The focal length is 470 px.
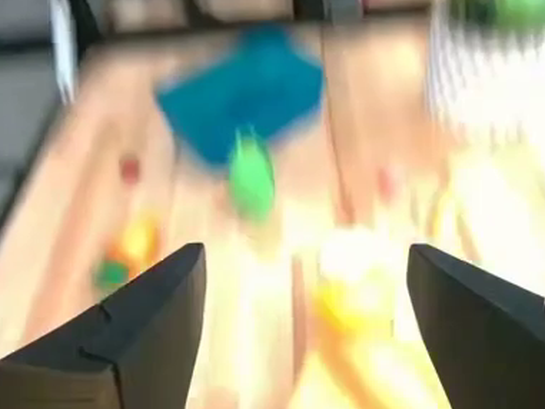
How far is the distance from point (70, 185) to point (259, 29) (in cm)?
37.5

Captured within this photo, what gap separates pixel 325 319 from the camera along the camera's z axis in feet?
1.311

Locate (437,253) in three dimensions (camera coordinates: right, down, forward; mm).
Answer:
(35, 10, 100)

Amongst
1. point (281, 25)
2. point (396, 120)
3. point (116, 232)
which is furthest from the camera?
point (281, 25)

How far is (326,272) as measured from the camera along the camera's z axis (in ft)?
1.421

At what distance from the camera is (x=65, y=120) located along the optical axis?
0.629 m

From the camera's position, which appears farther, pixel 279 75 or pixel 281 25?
pixel 281 25

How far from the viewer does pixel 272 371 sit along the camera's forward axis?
0.383 metres

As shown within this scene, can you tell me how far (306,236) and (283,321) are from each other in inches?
3.60

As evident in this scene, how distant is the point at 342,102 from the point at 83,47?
436 mm

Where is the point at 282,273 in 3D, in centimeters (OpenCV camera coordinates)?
(0.9, 6.5, 44.1)

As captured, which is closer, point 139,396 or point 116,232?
point 139,396

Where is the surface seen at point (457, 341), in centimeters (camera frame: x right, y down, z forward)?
(3.4, 2.5, 8.7)

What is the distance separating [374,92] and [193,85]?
232mm

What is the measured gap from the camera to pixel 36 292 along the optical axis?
45.6cm

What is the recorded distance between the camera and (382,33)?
0.684 m

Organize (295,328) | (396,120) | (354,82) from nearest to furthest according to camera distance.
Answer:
(295,328)
(396,120)
(354,82)

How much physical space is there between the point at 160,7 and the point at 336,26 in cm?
31.3

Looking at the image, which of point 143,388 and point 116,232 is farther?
point 116,232

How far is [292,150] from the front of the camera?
545mm

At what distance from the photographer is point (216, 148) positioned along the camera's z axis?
1.702 ft

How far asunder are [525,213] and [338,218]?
182 mm

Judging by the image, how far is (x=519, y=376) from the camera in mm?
70
